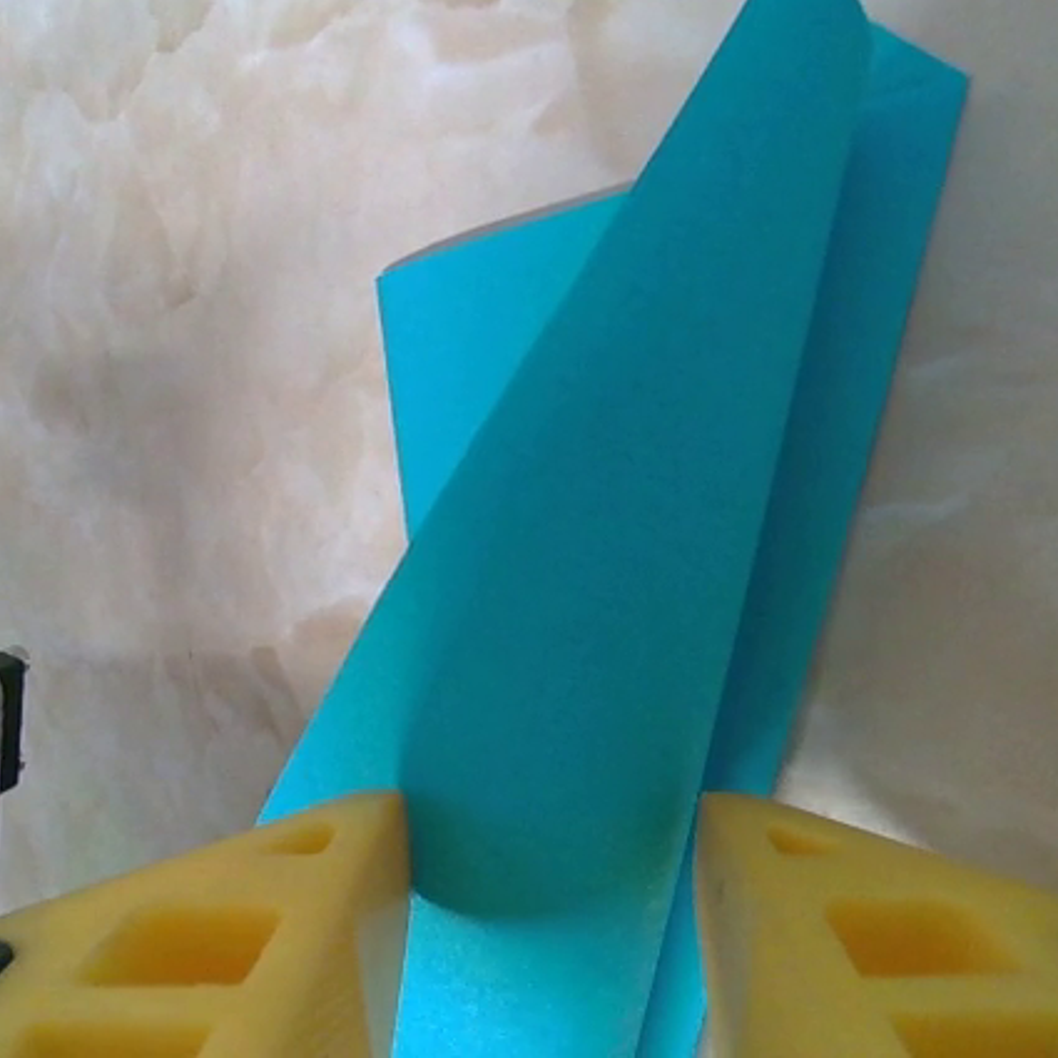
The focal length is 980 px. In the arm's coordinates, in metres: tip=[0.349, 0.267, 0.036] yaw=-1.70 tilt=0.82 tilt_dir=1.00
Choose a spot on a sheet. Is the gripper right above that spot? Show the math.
Sheet: pixel (646, 611)
Spot straight below the gripper: (554, 841)
Error right in the picture ≈ 0.009 m
Error up in the picture ≈ 0.024 m
Picture right, in the arm's axes = (cos(yaw), sin(yaw)) = (cos(-1.70), sin(-1.70)) = (-0.129, -0.992)
Picture up, in the arm's axes = (-sin(yaw), cos(yaw)) = (0.992, -0.129)
Move = error right * picture right + error up * picture up = 0.009 * (-0.129, -0.992) + 0.024 * (0.992, -0.129) = (0.023, -0.012) m
Goal = tip + move = (0.349, 0.267) + (0.023, -0.012) = (0.372, 0.255) m
Length of the move = sqrt(0.023^2 + (-0.012)^2) = 0.026 m
Lined up (within 0.02 m)? 0.026 >= 0.02, so no
